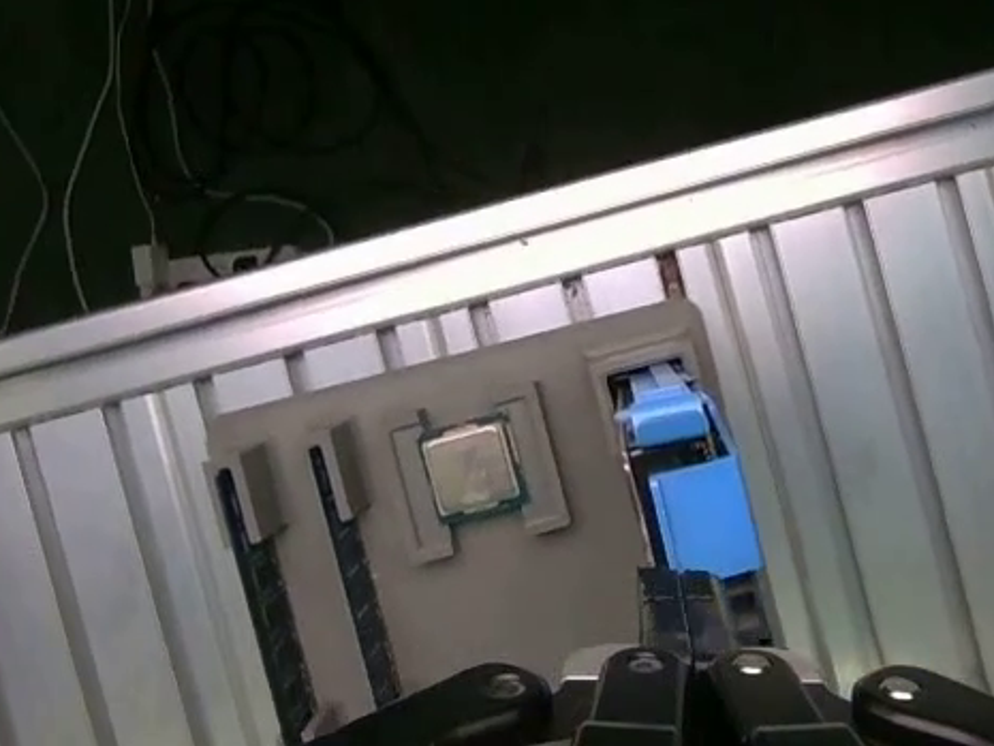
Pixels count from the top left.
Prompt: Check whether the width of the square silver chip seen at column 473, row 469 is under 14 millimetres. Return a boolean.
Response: False

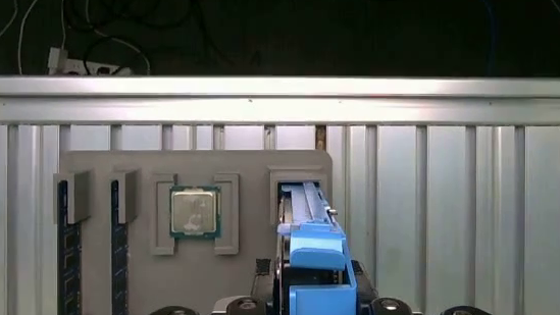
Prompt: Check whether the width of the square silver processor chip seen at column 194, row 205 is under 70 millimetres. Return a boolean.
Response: True

